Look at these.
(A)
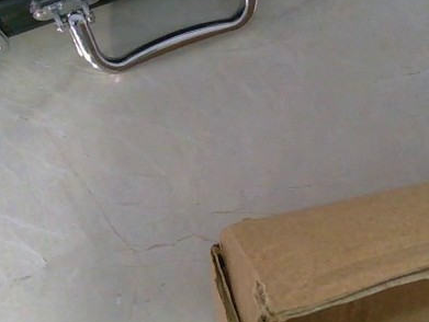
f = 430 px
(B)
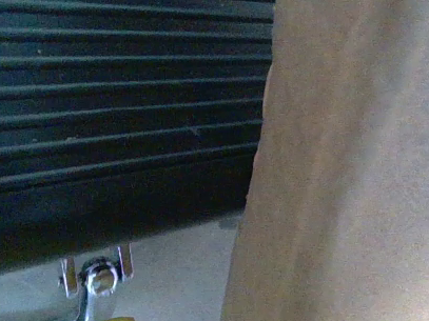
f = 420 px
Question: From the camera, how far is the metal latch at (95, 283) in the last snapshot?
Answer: 10.9 cm

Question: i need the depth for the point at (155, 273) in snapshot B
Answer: 14.7 cm

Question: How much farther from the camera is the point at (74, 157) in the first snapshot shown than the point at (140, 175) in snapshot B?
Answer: 17.0 cm

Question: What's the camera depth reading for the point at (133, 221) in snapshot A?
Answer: 24.7 cm

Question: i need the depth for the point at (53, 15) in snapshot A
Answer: 23.1 cm

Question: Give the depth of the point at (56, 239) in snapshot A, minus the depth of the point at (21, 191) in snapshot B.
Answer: 17.4 cm

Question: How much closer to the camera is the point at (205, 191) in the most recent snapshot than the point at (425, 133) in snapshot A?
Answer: 17.6 cm

